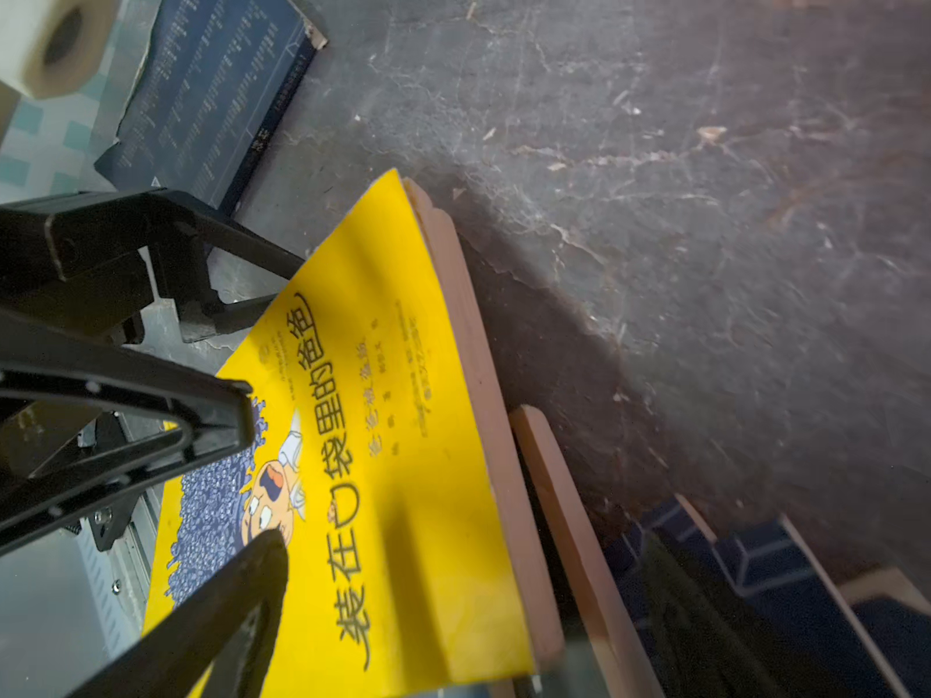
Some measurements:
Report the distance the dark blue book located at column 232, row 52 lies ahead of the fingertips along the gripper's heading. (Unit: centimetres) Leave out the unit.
22.7
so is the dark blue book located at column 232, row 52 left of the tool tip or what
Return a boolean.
True
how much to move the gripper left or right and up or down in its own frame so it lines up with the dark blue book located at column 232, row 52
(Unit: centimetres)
left by 14.7, up by 12.8
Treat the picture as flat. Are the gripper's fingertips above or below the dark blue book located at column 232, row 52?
Below
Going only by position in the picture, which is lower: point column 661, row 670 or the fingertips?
Point column 661, row 670
